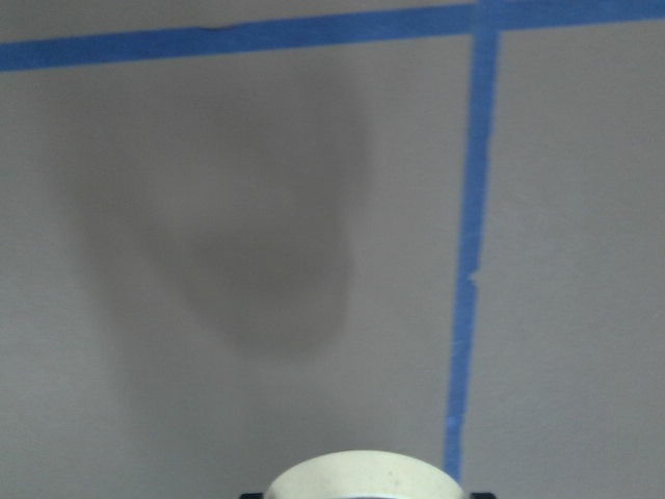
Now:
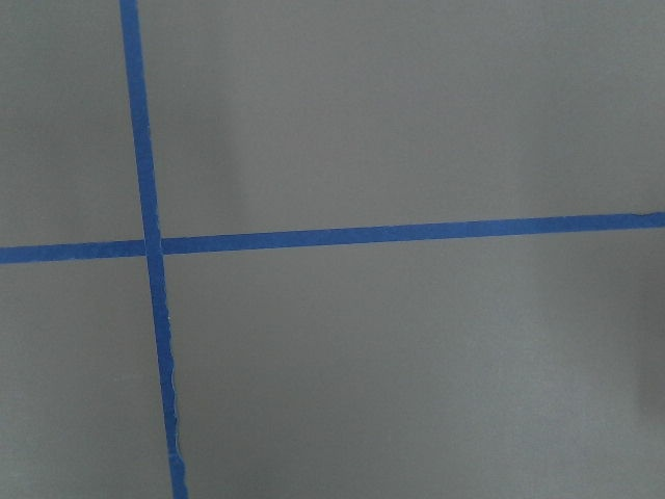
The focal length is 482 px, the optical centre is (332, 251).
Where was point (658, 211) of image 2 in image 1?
[245, 20]
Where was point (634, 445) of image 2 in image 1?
[277, 379]
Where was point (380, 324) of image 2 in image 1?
out of view
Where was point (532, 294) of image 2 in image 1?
[66, 170]
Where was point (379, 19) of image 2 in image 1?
out of view
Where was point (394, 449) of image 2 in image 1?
out of view
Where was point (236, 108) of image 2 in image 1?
out of view
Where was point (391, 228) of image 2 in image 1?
out of view
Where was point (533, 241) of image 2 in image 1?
[40, 81]
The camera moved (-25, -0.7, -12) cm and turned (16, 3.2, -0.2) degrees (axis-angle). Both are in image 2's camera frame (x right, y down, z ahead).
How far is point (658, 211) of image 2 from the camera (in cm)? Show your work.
In image 1: (245, 20)
Lens distortion: small
Corrected for the turn = (245, 20) rotated by (-16, -3.2, 0.2) degrees = (226, 168)
Parallax in x = 226 − 658 = -432 px
Pixels from centre = 226 − 332 = -106 px
Depth = (focal length × move right − pixels from centre × move ahead) ÷ parallax = (482 × (-25) − (-106) × (-12)) ÷ (-432) = (-12050 − 1272) ÷ (-432) = -13322 ÷ (-432) = 30.8 cm
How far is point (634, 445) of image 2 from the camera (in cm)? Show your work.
In image 1: (277, 379)
Lens distortion: small
Corrected for the turn = (277, 379) rotated by (-16, -3.2, 0.2) degrees = (240, 541)
Parallax in x = 240 − 634 = -394 px
Pixels from centre = 240 − 332 = -92 px
Depth = (focal length × move right − pixels from centre × move ahead) ÷ parallax = (482 × (-25) − (-92) × (-12)) ÷ (-394) = (-12050 − 1104) ÷ (-394) = -13154 ÷ (-394) = 33.4 cm
